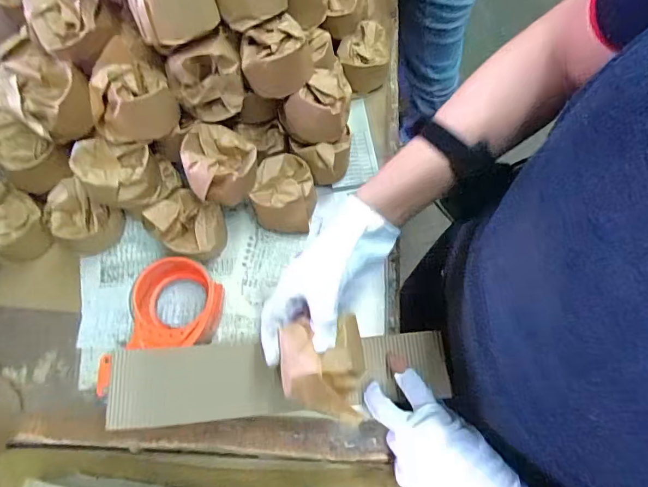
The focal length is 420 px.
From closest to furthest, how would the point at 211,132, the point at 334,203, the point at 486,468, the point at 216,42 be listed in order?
1. the point at 486,468
2. the point at 216,42
3. the point at 211,132
4. the point at 334,203

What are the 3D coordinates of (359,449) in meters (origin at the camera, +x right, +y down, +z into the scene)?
(0.038, 0.218, 0.443)

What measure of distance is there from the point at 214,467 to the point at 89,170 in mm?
330

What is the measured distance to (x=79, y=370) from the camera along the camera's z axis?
461mm

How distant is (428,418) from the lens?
0.396 meters

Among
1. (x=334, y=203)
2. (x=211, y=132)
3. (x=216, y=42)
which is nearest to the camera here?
(x=216, y=42)

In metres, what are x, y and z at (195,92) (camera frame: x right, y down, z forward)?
(-0.132, -0.154, 0.426)

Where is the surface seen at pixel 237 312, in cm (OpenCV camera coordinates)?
(-10.1, 8.0, 48.4)

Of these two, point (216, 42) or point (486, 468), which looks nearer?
point (486, 468)

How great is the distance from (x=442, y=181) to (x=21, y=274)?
19.24 inches

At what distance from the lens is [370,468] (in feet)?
1.435

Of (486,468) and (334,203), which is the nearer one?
(486,468)

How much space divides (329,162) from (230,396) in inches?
11.05

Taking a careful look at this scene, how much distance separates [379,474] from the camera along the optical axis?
0.435m

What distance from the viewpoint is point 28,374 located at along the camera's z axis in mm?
458

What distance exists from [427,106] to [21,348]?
3.498 feet

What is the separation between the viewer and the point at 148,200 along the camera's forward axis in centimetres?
46.8

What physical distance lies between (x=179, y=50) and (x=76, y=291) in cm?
29.8

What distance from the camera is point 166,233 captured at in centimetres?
44.4

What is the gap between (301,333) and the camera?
37.4 cm

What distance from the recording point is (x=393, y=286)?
0.503 meters

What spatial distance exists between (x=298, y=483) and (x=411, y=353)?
17.9 centimetres

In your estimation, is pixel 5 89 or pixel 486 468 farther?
pixel 5 89
